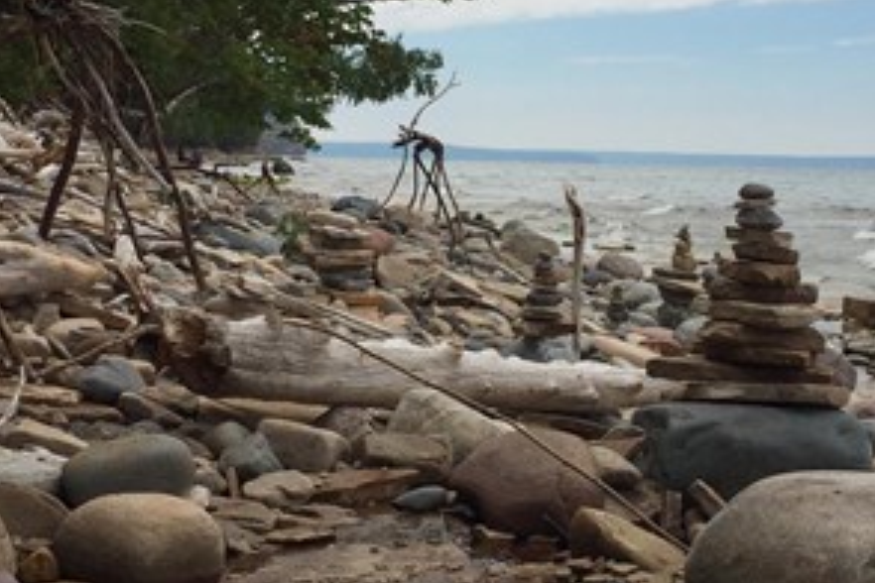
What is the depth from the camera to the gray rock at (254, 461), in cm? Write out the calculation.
Edge pixels: (223, 469), (272, 447)
True span parallel to the image plane ≈ 26.2 cm
Span in the image = √((272 - 223)² + (469 - 447)²) = 54 px
Focal length ≈ 1310 px
Distance = focal length · true span / span in the image = 1310 · 26.2 / 54 = 635.6 cm
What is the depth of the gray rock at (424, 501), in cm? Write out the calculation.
Edge pixels: (391, 502), (455, 496)
True span parallel to the image plane ≈ 30.8 cm
Span in the image = √((455 - 391)² + (502 - 496)²) = 64 px
Distance = focal length · true span / span in the image = 1310 · 30.8 / 64 = 630.4 cm
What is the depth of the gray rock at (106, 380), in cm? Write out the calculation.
Edge pixels: (75, 380), (146, 380)
True span parallel to the image plane ≈ 37.9 cm
Span in the image = 146 - 75 = 71 px
Distance = focal length · true span / span in the image = 1310 · 37.9 / 71 = 699.3 cm
